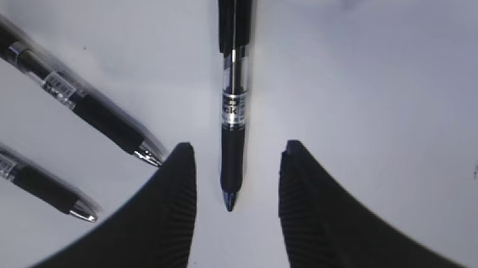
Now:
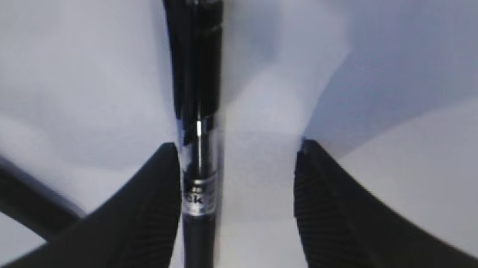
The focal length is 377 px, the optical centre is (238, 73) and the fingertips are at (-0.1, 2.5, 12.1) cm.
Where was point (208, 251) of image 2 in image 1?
[239, 157]
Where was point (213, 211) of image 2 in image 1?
[243, 122]
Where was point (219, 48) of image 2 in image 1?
out of view
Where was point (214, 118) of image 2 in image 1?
[245, 48]
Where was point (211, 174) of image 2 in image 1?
[242, 92]
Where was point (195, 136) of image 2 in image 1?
[231, 63]
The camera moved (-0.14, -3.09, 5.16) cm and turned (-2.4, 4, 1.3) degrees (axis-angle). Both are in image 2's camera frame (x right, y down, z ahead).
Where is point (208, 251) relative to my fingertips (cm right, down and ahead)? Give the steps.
Same point in image 1: (239, 157)
Lens distortion: small
Corrected for the turn = (239, 157) rotated by (2.4, -4, -1.3) degrees = (214, 141)
Shift in y = 141 - 251 = -110 px
Pixels from centre = 141 - 73 = 68 px
Depth = (focal length × move down - pixels from centre × move ahead) / shift = (377 × (-3.09) - 68 × 5.16) / (-110) = (-1164.93 - 350.88) / (-110) = -1515.81 / (-110) = 13.8 cm
Right of the camera = (x - centre x) × depth / focal length = (208 - 238) × 13.8 / 377 = -1.1 cm
Down from the camera = (y - centre y) × depth / focal length = (251 - 73) × 13.8 / 377 = 6.5 cm
From the fingertips = (right, down, depth) - fingertips = (-1.1, 6.5, 13.8) - (-0.1, 2.5, 12.1) = (-1.0, 4.0, 1.7) cm
Between the fingers? no
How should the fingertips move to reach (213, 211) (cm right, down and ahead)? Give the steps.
Same point in image 1: (243, 122)
Lens distortion: small
Corrected for the turn = (243, 122) rotated by (2.4, -4, -1.3) degrees = (218, 106)
Shift in y = 106 - 211 = -105 px
Pixels from centre = 106 - 73 = 33 px
Depth = (focal length × move down - pixels from centre × move ahead) / shift = (377 × (-3.09) - 33 × 5.16) / (-105) = (-1164.93 - 170.28) / (-105) = -1335.21 / (-105) = 12.7 cm
Right of the camera = (x - centre x) × depth / focal length = (213 - 238) × 12.7 / 377 = -0.8 cm
Down from the camera = (y - centre y) × depth / focal length = (211 - 73) × 12.7 / 377 = 4.6 cm
From the fingertips = (right, down, depth) - fingertips = (-0.8, 4.6, 12.7) - (-0.1, 2.5, 12.1) = (-0.7, 2.1, 0.6) cm
Between the fingers? no
